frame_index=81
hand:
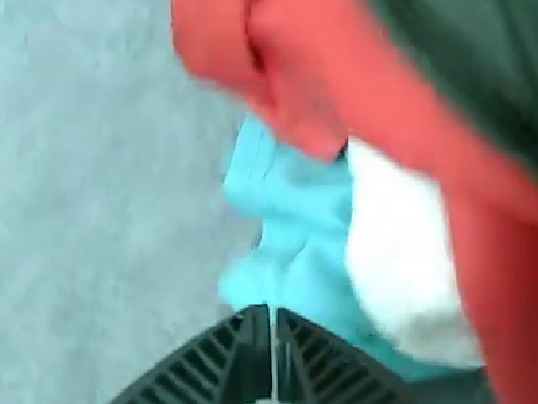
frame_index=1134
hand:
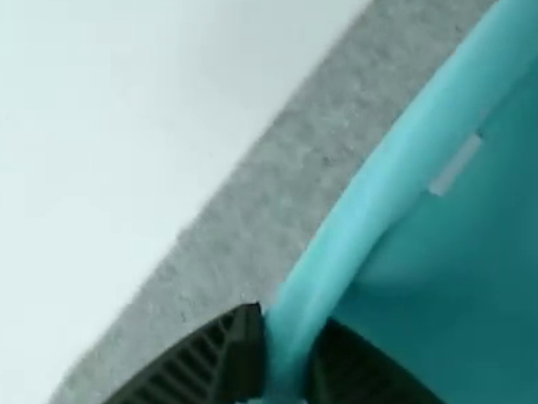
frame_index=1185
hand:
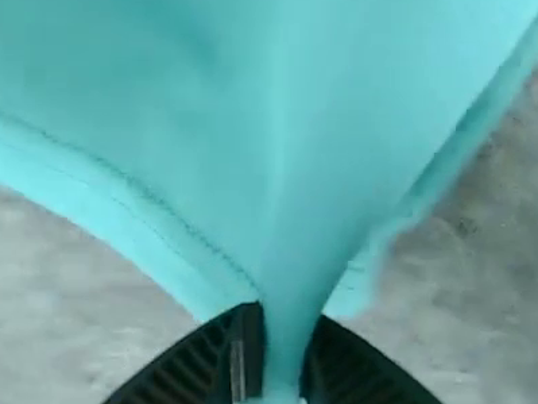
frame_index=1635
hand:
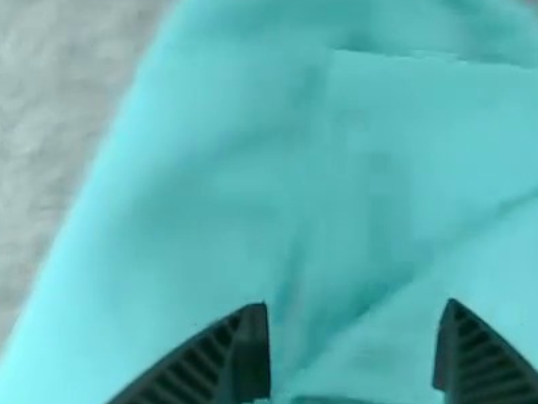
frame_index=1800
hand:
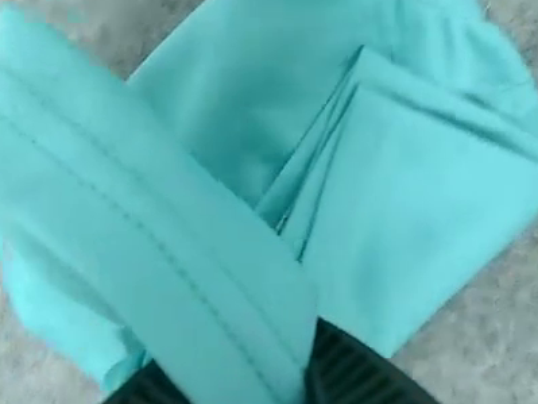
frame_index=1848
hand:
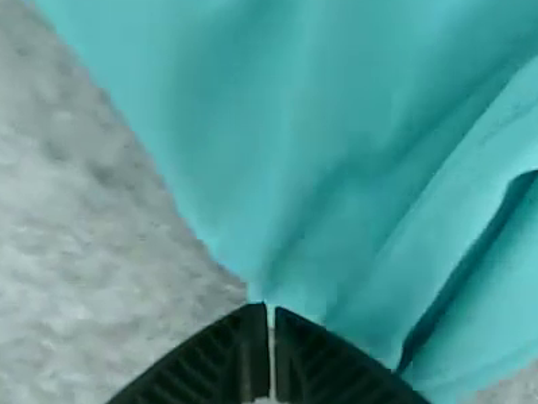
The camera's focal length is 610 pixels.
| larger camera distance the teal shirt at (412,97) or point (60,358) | point (60,358) |
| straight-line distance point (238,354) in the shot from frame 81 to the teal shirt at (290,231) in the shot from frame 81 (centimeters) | 10.8 |
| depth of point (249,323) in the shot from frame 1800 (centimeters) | 10.8 |
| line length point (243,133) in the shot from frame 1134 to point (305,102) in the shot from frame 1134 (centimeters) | 4.0 |
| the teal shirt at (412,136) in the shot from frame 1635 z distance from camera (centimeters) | 16.0 |
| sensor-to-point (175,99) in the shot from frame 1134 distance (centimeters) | 34.0 |
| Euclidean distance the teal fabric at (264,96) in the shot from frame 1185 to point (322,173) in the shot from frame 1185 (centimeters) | 2.4 |
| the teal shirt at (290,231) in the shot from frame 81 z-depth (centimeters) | 22.1 |
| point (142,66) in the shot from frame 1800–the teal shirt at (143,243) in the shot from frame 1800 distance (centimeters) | 11.9 |
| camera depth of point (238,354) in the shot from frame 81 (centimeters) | 11.5 |
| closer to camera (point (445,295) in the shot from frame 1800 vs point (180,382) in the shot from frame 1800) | point (180,382) in the shot from frame 1800 |
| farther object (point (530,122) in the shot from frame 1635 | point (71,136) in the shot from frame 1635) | point (71,136) in the shot from frame 1635 |
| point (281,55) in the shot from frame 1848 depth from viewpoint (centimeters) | 12.4 |
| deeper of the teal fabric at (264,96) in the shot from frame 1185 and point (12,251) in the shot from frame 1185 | point (12,251) in the shot from frame 1185 |
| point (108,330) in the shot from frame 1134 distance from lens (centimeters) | 37.3 |
